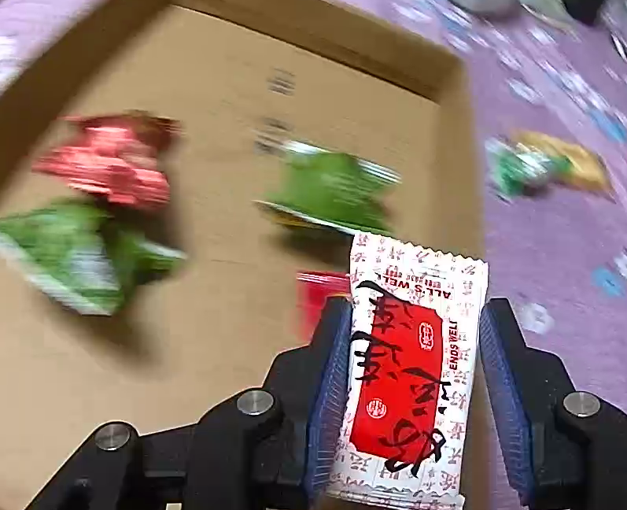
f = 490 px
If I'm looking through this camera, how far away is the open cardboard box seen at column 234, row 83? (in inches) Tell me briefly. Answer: The open cardboard box seen at column 234, row 83 sits about 9.9 in away.
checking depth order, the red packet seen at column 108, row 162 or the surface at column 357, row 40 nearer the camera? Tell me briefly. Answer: The red packet seen at column 108, row 162 is in front.
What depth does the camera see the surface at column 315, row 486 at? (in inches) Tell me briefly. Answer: Maybe 3.0 in.
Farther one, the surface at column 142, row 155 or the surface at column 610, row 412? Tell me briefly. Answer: That's the surface at column 142, row 155.
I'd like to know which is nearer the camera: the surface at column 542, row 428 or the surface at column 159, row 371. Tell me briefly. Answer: That's the surface at column 542, row 428.
